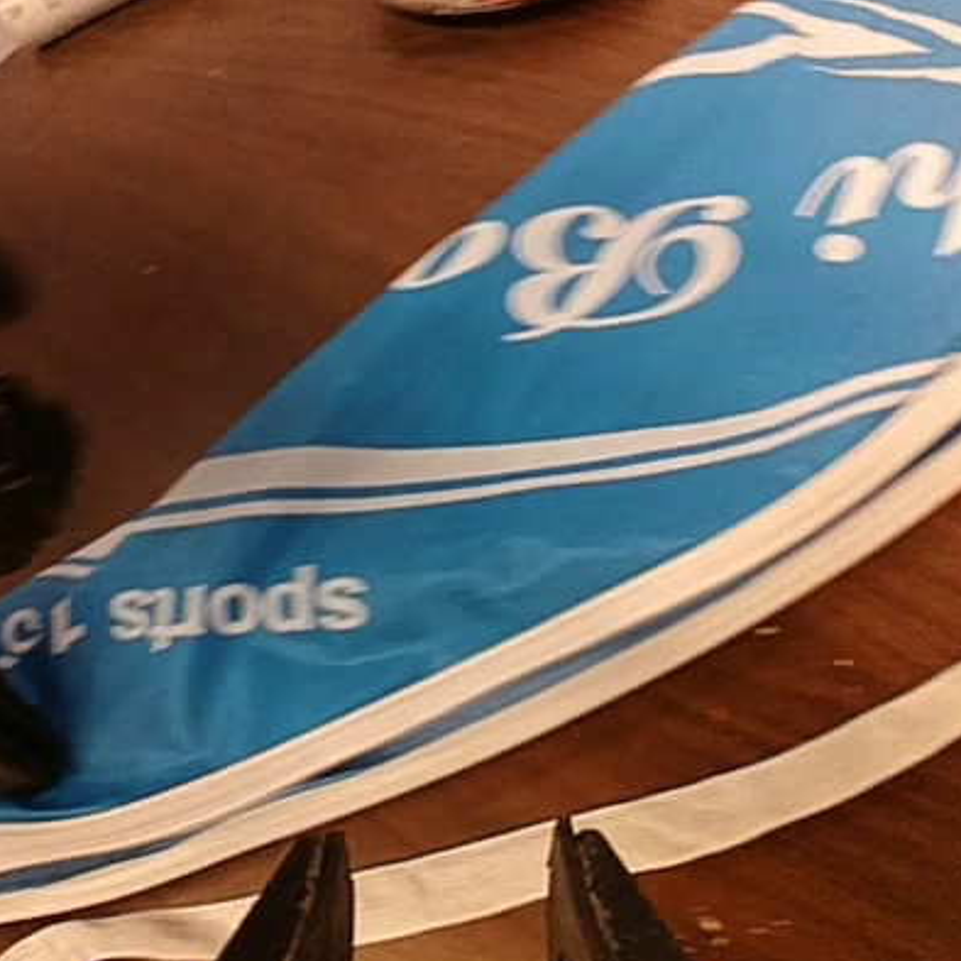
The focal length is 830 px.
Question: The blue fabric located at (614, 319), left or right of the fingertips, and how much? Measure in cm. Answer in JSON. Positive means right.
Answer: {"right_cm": 4.7}

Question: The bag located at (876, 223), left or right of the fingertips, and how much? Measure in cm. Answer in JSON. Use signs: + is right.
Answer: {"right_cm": 13.0}

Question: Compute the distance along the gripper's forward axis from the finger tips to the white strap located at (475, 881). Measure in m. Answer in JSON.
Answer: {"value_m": 0.060}

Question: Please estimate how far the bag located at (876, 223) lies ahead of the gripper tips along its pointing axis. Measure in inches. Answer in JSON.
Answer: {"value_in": 6.5}

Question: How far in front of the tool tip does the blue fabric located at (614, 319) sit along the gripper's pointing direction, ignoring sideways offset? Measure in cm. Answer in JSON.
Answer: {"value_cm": 15.3}

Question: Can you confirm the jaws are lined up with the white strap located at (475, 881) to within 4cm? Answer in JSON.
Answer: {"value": false}

